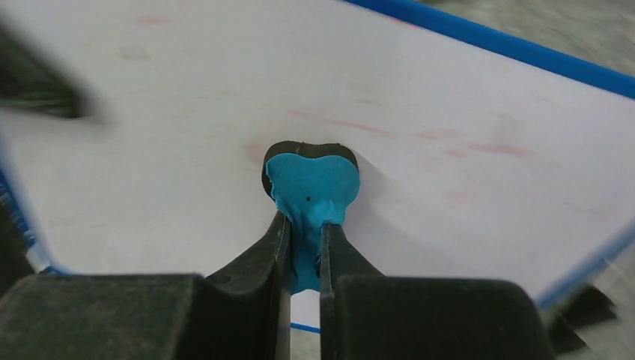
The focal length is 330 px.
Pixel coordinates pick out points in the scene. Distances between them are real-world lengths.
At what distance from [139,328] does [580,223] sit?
0.17m

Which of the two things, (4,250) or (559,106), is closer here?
(559,106)

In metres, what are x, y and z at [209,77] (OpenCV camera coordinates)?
(-0.040, -0.035, 0.114)

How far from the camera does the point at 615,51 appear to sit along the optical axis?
0.34 m

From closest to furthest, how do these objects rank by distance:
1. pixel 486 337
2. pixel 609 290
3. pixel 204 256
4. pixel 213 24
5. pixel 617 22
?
pixel 486 337 → pixel 213 24 → pixel 204 256 → pixel 609 290 → pixel 617 22

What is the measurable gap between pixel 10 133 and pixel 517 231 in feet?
0.76

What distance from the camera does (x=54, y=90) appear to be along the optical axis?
12.1 cm

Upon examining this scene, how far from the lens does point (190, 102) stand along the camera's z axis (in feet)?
0.40

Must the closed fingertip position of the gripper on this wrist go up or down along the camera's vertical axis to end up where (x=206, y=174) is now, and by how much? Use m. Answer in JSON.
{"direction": "up", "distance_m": 0.020}

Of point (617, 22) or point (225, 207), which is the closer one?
point (225, 207)

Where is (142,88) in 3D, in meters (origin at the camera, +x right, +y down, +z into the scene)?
(-0.066, -0.033, 0.118)

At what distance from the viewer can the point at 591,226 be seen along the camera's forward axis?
14.5 centimetres

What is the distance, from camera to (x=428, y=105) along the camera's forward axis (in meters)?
0.12

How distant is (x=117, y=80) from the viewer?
0.12m

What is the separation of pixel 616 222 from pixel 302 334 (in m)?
0.27

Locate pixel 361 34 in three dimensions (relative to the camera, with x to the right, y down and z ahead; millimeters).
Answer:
(12, -45, 102)

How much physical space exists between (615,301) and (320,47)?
0.37 meters

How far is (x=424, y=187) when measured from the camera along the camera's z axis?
140 mm

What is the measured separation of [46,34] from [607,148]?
0.677 feet

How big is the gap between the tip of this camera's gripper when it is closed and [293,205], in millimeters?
26

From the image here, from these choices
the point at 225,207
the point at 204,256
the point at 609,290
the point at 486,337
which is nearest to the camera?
the point at 486,337

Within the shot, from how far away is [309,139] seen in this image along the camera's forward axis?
129 mm

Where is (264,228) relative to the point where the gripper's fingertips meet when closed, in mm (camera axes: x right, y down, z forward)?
(-24, 7, 18)

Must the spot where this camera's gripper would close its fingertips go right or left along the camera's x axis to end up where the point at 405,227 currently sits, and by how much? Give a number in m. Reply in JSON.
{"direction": "right", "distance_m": 0.045}

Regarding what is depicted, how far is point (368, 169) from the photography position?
0.14 metres

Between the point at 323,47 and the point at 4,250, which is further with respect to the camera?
the point at 4,250

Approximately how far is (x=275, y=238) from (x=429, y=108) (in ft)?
0.23
